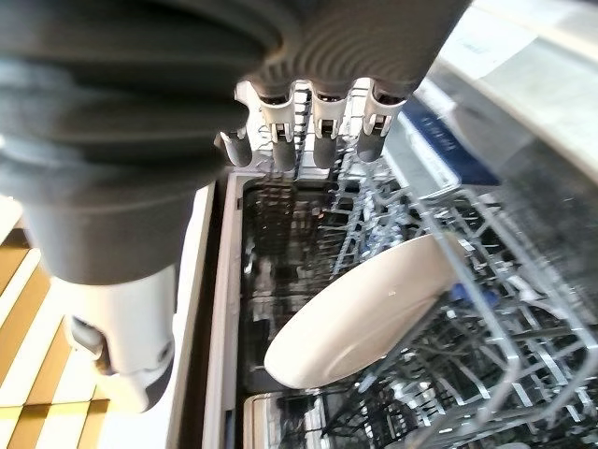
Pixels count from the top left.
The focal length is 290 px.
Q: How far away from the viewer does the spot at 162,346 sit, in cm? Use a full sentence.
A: The spot at 162,346 has a depth from the camera of 7.4 cm.
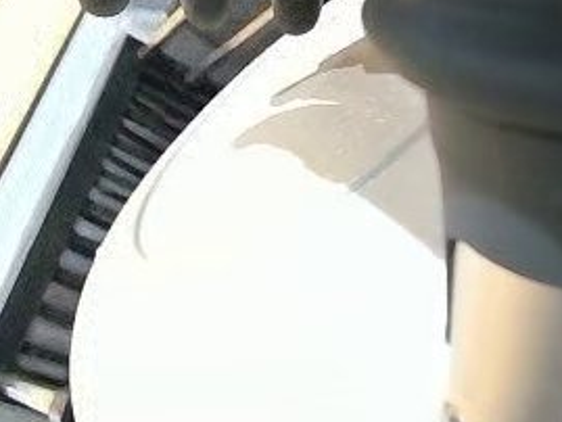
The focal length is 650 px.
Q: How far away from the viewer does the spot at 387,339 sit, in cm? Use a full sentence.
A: The spot at 387,339 has a depth from the camera of 15.4 cm.
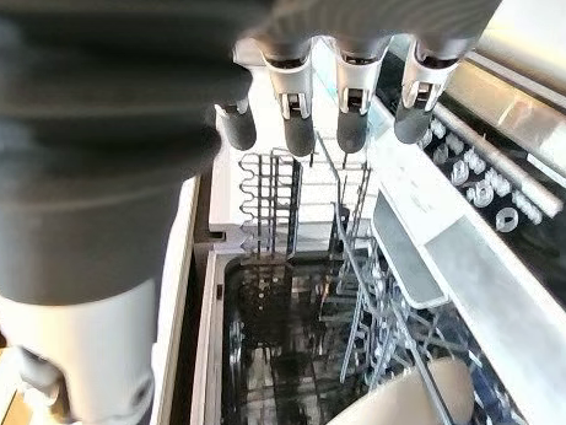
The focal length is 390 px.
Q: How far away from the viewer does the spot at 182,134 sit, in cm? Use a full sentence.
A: The spot at 182,134 has a depth from the camera of 5.8 cm.
